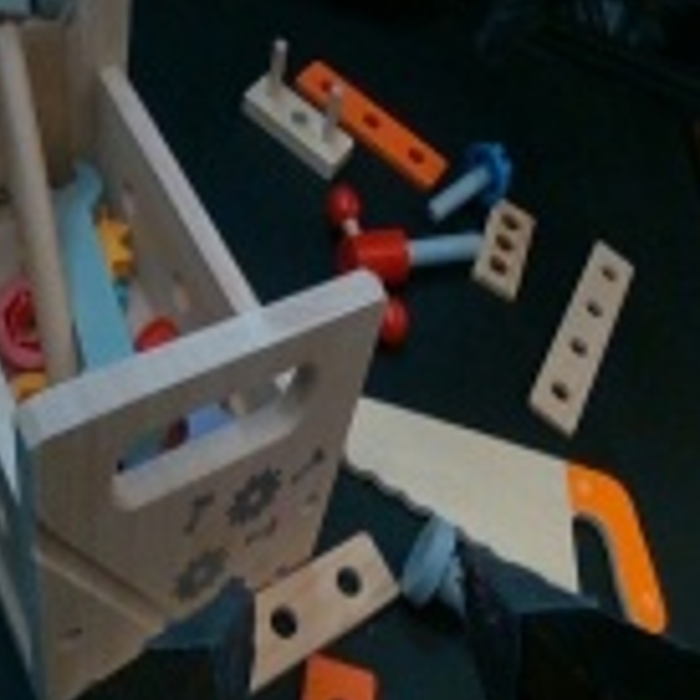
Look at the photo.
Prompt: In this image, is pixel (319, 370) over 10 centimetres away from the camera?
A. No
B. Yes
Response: B

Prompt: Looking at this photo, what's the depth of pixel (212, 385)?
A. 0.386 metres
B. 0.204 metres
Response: B

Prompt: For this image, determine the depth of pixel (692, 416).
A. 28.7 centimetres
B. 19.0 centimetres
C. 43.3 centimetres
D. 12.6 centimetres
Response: C

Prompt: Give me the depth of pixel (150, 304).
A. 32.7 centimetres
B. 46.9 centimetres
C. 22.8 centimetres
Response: A

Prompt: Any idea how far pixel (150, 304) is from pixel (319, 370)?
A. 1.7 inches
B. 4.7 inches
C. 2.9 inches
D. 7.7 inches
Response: B

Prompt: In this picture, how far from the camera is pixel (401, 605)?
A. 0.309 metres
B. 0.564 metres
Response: A

